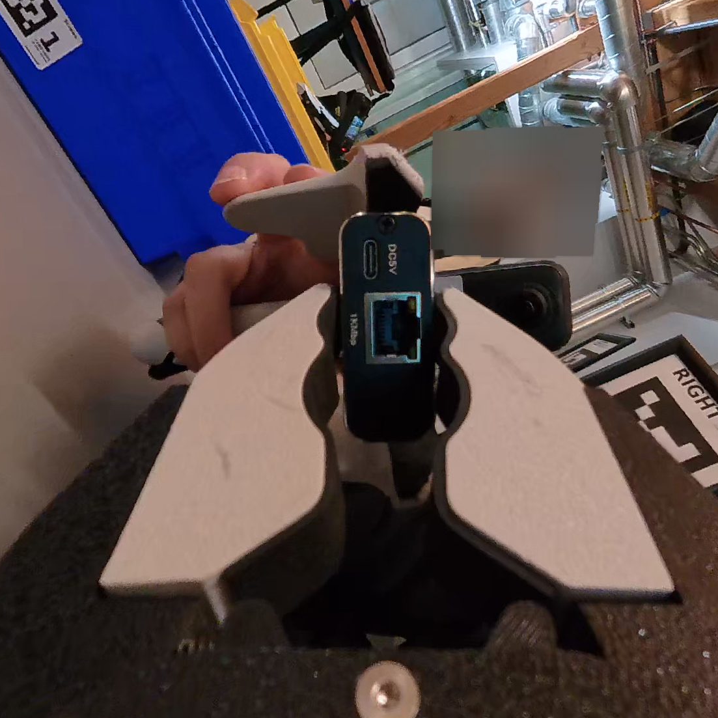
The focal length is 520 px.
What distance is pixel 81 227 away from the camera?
0.289 meters

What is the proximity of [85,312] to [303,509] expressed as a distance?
0.231 meters

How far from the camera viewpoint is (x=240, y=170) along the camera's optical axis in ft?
0.650

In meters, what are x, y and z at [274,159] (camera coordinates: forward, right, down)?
(0.209, -0.033, -0.081)

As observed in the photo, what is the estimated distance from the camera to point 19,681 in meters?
0.057

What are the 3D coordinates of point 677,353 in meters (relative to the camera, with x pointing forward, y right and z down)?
(0.776, 0.494, -0.012)

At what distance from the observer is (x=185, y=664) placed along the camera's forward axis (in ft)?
0.178

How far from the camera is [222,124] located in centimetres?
28.8

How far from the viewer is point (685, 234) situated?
3.964 meters

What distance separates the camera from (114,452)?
0.272 feet

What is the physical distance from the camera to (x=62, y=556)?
2.71 inches

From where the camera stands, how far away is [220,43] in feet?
1.482

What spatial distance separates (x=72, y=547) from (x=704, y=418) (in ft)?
2.736

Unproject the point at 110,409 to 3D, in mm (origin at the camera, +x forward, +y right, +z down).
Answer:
(248, -111, 22)
